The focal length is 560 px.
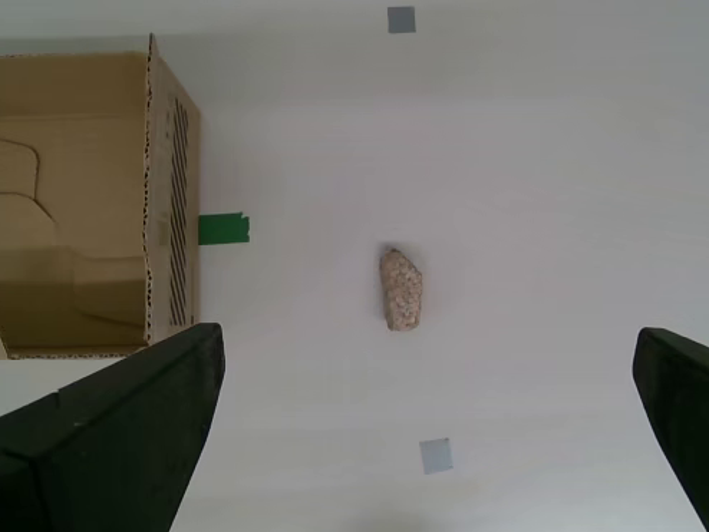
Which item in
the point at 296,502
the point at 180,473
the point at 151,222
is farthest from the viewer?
the point at 296,502

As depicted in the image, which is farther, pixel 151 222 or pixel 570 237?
pixel 570 237

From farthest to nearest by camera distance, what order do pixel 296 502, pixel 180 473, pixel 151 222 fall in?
pixel 296 502
pixel 151 222
pixel 180 473

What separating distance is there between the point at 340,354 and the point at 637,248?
0.27 metres

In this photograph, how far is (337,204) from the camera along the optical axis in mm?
476

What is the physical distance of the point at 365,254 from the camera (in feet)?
1.55

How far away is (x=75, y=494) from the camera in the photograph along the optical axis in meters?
0.07

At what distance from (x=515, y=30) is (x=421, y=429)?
0.36m

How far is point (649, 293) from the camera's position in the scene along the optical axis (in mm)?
462

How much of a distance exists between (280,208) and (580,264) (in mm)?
260

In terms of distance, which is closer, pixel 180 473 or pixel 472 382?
pixel 180 473

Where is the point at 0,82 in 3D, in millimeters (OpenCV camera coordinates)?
(-270, -140, 432)

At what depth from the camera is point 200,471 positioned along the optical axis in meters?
0.46

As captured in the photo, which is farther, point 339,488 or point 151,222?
point 339,488

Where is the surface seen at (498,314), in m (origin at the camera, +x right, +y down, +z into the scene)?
(0.121, 0.041, 0.463)

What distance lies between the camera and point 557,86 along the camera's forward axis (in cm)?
48.2

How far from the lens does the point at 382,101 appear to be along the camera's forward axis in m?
0.49

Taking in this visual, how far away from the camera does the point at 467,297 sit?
46.5cm

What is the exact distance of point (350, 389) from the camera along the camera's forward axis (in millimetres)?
460

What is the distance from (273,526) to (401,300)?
0.675 ft

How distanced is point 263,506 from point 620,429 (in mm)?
297

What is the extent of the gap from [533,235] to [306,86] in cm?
23.6

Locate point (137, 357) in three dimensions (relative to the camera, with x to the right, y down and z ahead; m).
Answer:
(-0.034, 0.015, 0.091)
